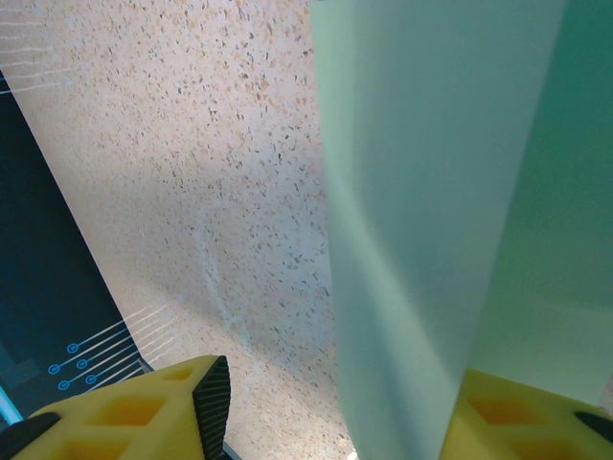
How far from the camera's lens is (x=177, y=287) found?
34.0 cm

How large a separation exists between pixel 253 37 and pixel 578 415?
0.14m

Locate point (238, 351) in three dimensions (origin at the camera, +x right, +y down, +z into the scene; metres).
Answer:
(-0.055, 0.092, 0.295)

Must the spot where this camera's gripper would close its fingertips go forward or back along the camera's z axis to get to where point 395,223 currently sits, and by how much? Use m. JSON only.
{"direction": "forward", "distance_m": 0.032}

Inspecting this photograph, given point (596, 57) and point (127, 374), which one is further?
point (127, 374)

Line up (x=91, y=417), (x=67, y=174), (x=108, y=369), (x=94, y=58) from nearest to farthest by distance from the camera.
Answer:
(x=91, y=417) → (x=94, y=58) → (x=67, y=174) → (x=108, y=369)

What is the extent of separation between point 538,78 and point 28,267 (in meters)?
0.76

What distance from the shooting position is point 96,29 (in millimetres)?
233

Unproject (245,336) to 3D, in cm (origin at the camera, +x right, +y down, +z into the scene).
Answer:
(-4.5, 7.4, 27.0)

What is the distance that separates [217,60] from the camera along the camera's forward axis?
0.518 ft

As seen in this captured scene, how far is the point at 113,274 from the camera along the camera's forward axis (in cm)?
55.7

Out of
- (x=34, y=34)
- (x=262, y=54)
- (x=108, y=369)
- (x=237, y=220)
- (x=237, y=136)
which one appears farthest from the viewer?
(x=108, y=369)

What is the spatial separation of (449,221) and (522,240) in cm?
2.0

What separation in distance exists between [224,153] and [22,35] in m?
0.34

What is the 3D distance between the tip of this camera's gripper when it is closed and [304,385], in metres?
0.15

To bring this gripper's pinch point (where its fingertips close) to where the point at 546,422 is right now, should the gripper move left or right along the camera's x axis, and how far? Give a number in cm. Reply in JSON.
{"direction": "right", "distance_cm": 3.7}

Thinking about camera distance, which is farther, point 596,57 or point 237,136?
point 237,136

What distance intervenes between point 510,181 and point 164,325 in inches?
17.17

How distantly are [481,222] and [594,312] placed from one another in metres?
0.03

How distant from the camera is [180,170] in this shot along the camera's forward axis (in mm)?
230

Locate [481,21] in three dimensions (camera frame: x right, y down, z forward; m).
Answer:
(0.039, -0.047, 0.083)

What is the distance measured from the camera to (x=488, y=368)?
12.3 cm

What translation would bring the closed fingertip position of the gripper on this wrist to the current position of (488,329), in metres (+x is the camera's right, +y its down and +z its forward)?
(0.055, -0.005, 0.023)

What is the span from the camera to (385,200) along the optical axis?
125 millimetres

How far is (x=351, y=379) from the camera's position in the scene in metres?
0.19

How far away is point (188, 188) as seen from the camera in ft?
0.76

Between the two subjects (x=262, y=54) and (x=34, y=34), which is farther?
(x=34, y=34)
